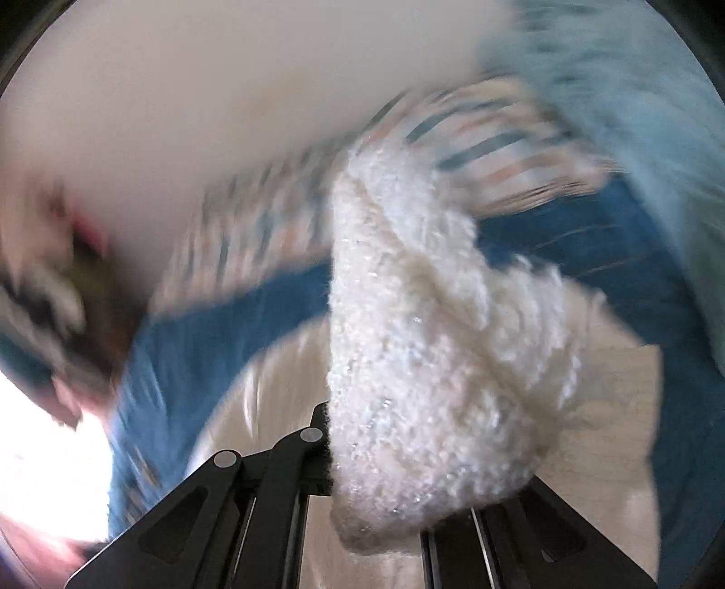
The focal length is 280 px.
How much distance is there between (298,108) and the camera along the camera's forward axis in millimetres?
589

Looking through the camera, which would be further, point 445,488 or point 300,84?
point 300,84

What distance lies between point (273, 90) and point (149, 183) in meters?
0.61

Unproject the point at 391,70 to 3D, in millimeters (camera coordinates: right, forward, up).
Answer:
(73, 490, 578)

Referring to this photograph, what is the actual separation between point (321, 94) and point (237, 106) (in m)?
0.24

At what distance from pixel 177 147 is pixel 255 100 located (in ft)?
1.07

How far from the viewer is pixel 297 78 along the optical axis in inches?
20.19

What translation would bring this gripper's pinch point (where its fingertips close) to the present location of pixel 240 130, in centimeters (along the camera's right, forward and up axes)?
(-35.3, 50.5, 55.1)

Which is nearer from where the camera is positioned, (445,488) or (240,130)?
(445,488)

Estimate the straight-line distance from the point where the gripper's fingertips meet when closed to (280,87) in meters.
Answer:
0.76

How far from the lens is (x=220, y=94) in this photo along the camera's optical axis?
52.2cm

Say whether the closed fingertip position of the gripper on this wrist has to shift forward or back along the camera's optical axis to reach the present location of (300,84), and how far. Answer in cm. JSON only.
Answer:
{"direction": "forward", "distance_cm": 40.0}

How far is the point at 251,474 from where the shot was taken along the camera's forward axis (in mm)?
61

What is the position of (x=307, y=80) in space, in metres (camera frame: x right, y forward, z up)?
(-0.135, 0.521, 0.574)

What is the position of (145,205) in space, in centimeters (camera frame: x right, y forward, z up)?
(-88.6, 82.9, 41.6)

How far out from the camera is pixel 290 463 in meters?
0.06

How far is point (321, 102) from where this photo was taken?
0.58 metres

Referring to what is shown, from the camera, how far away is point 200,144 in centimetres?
65.3

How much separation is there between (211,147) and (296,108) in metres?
0.31

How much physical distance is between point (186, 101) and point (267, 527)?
93.5cm

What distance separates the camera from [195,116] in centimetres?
56.7

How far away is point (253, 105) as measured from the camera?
0.57 metres
